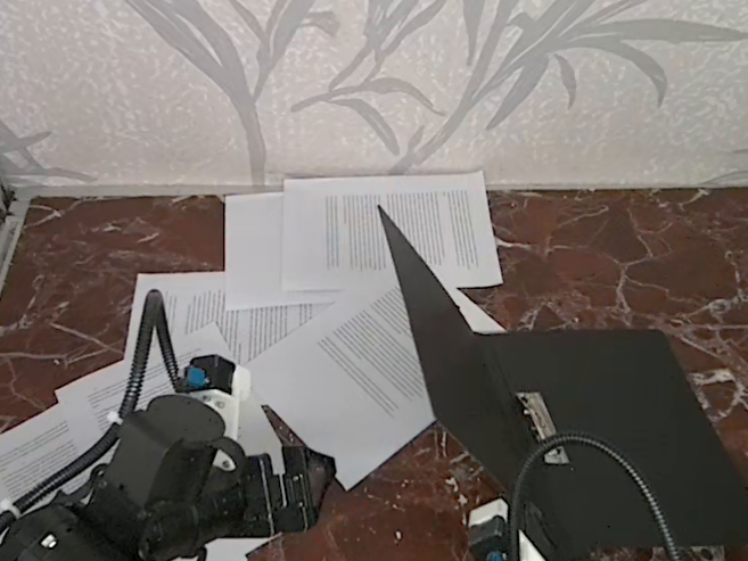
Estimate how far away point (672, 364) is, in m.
1.05
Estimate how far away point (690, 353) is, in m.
1.07
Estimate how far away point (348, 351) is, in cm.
106.1
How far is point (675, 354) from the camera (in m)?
1.06
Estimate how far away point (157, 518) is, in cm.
58.9
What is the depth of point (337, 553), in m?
0.90
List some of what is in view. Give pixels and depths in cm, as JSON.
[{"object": "printed paper back underneath", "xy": [254, 227], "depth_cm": 118.9}]
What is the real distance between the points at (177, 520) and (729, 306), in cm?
81.4
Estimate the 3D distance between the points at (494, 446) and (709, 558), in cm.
25.3
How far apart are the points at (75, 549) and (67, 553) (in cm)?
0.5
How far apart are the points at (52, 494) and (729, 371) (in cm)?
82.2
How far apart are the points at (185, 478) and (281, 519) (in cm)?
12.5
